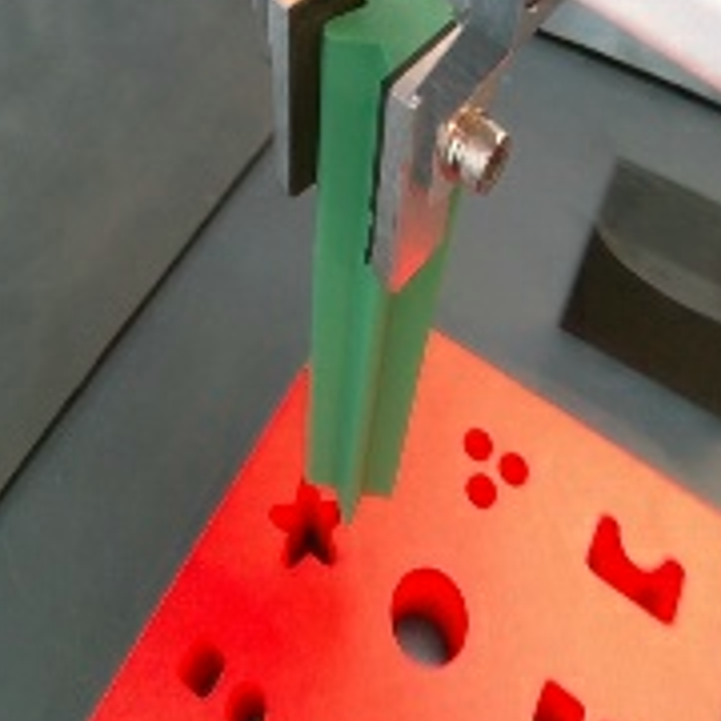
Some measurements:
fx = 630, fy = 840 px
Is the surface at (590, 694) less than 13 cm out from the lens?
Nope
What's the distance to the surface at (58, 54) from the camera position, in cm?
37.9 cm
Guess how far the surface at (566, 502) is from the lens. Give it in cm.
32.0 cm
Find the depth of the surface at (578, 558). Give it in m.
0.308 m
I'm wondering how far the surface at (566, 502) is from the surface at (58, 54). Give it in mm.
360 mm
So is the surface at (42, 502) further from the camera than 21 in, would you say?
Nope
